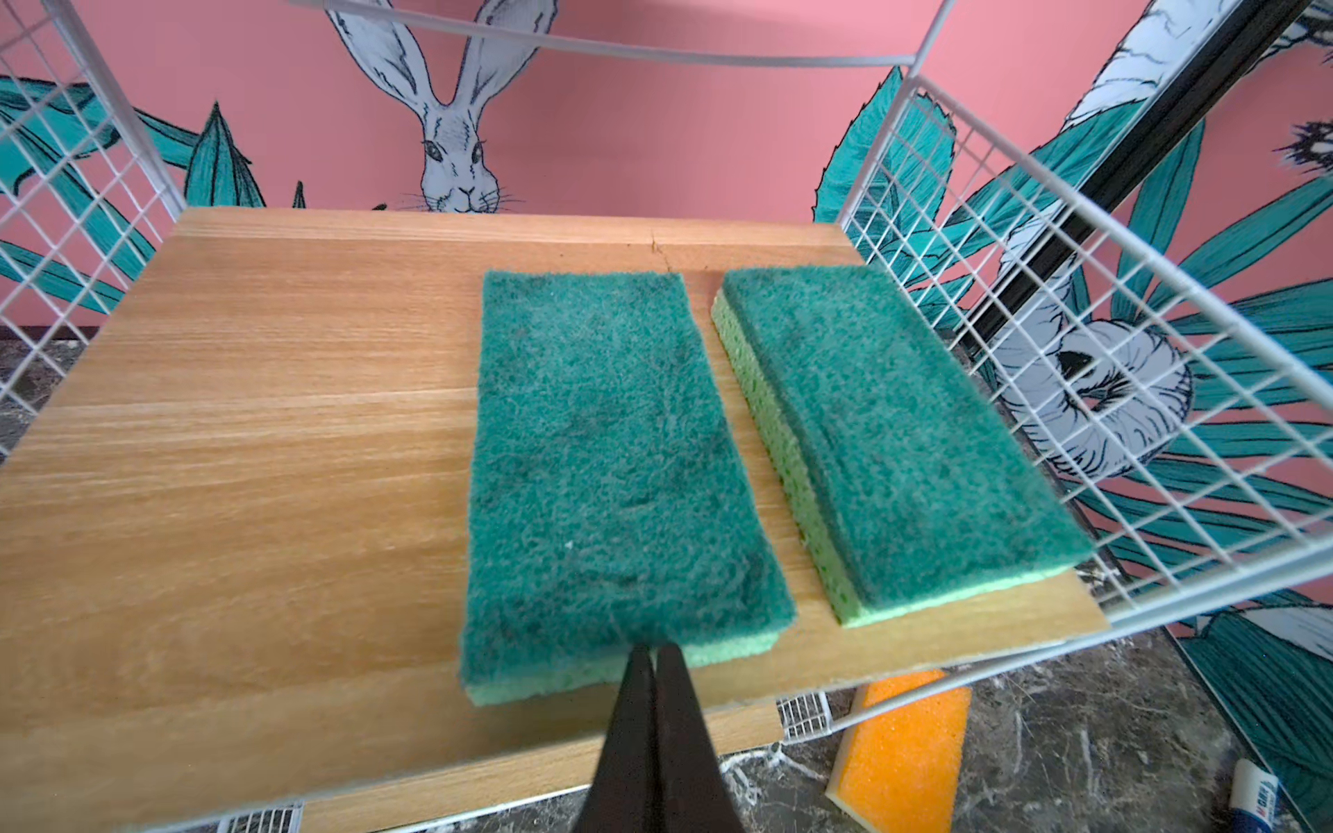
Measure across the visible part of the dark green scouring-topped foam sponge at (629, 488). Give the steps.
Real size: about 7.0 cm
Edge pixels: (469, 488), (751, 488)
Apparent size = 751 - 469 = 282 px
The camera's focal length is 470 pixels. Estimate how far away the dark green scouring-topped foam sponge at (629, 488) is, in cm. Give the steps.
Depth = focal length * real size / apparent size = 470 * 7.0 / 282 = 11.7 cm
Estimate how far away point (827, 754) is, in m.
0.328
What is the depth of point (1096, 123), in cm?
47.4
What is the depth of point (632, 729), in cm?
7.1
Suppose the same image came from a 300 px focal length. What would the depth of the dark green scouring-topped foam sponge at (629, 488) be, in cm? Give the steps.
Depth = focal length * real size / apparent size = 300 * 7.0 / 282 = 7.4 cm
